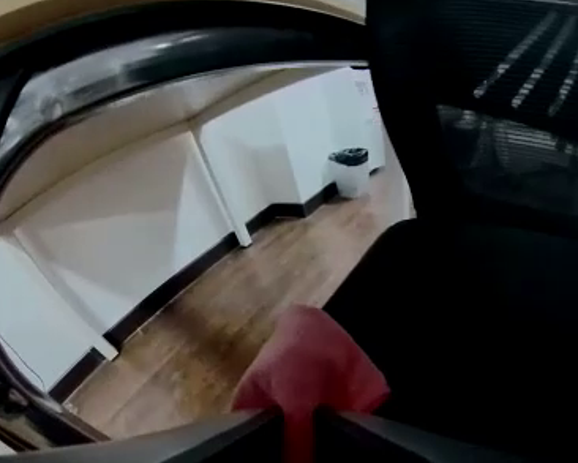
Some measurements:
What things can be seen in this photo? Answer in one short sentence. A reddish cloth held by a gripper, a black office chair, a white bin with a black liner, white walls with dark skirting, and a wooden-looking floor are in view.
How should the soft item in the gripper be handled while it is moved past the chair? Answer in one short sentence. Keep a firm grip on it and hold its loose edges clear of the chair so it doesn't snag.
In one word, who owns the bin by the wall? Unknown
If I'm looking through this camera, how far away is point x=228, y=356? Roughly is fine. Point x=228, y=356 sits about 0.71 metres away.
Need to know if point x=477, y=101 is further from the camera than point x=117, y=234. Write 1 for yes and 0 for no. 0
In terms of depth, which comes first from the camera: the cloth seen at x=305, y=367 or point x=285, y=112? It's the cloth seen at x=305, y=367.
